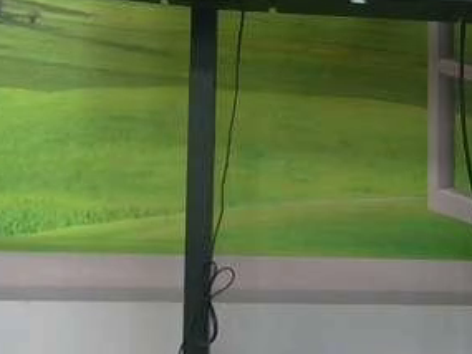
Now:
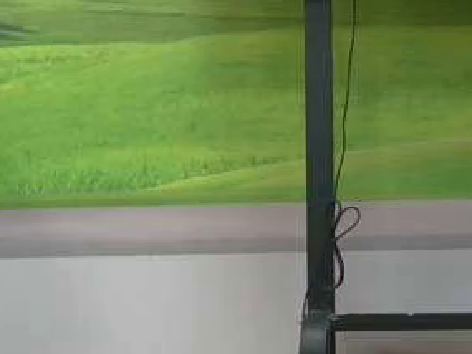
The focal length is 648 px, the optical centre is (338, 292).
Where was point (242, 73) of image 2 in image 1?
[127, 127]
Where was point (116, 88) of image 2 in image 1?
out of view
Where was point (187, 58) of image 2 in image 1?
[73, 108]
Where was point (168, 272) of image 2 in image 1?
[43, 317]
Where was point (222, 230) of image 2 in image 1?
[101, 278]
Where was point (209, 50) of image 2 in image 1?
[95, 102]
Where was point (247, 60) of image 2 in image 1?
[133, 114]
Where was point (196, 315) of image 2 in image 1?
out of view
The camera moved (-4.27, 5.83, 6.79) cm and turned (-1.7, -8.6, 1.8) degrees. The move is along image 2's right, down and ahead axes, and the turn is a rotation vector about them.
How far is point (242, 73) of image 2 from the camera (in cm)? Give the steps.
In image 1: (127, 127)
Lens distortion: small
Corrected for the turn = (127, 127) rotated by (1.7, 8.6, -1.8) degrees = (224, 118)
Parallax in y = 118 - 73 = 45 px
Pixels from centre = 118 - 292 = -174 px
Depth = (focal length * move down - pixels from centre * move ahead) / parallax = (648 * 5.83 - (-174) * 6.79) / 45 = (3777.84 - (-1181.46)) / 45 = 4959.3 / 45 = 110.2 cm
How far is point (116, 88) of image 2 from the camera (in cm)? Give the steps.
In image 1: out of view, so can't triangulate
Depth: about 110.3 cm
